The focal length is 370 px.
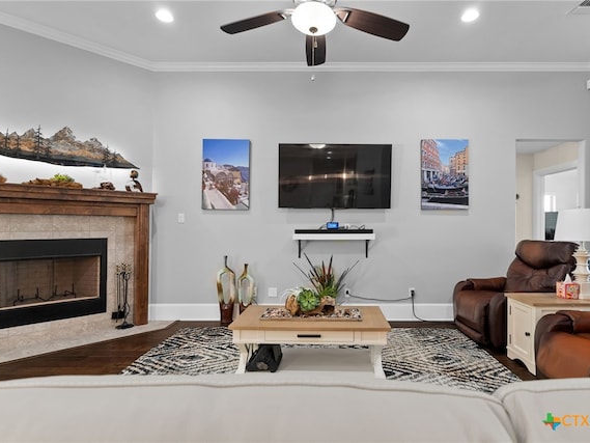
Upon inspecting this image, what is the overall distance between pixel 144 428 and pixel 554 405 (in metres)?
0.58

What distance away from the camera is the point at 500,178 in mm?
4367

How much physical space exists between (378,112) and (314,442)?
14.4ft

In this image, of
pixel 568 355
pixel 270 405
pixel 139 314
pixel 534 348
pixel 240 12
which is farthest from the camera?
pixel 139 314

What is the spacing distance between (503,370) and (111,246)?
155 inches

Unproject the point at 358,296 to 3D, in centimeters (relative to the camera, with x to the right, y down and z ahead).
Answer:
(76, 89, 439)

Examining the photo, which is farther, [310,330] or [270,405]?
[310,330]

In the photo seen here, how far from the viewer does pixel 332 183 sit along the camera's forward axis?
4.34 meters

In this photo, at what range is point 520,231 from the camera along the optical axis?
731 cm

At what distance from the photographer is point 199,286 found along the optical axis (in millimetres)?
4441

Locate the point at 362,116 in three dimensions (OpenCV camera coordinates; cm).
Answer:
(82, -127, 443)

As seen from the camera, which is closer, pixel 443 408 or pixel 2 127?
pixel 443 408

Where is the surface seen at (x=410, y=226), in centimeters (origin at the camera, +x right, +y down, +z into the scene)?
(138, 6, 439)

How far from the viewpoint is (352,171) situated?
14.3 ft

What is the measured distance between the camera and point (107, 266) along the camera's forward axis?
4021mm

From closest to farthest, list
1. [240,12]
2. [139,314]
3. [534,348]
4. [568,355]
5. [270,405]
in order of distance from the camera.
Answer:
[270,405] < [568,355] < [534,348] < [240,12] < [139,314]

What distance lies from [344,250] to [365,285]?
1.61 ft

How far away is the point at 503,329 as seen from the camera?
10.4 ft

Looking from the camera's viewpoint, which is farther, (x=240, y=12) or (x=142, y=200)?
(x=142, y=200)

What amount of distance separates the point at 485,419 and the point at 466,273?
13.9ft

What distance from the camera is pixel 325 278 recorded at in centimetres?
423

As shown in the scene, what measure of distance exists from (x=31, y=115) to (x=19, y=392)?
160 inches

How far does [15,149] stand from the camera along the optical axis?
140 inches
